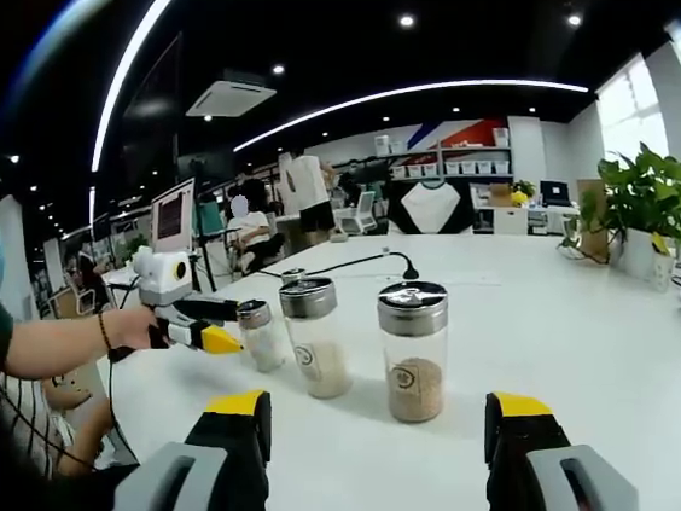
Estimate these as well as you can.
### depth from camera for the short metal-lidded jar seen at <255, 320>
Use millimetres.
271 mm

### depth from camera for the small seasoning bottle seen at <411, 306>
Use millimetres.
171 mm

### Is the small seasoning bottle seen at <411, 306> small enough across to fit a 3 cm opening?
no

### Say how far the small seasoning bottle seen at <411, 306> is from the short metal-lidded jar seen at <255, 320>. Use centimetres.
19.4 cm

